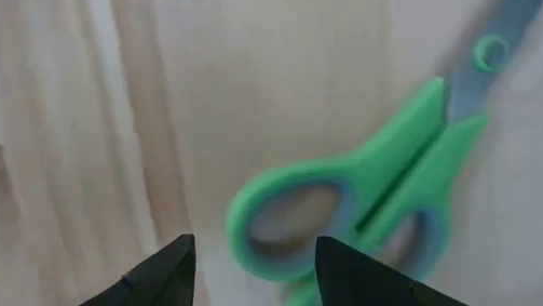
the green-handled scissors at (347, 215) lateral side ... right
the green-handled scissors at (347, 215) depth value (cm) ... 13
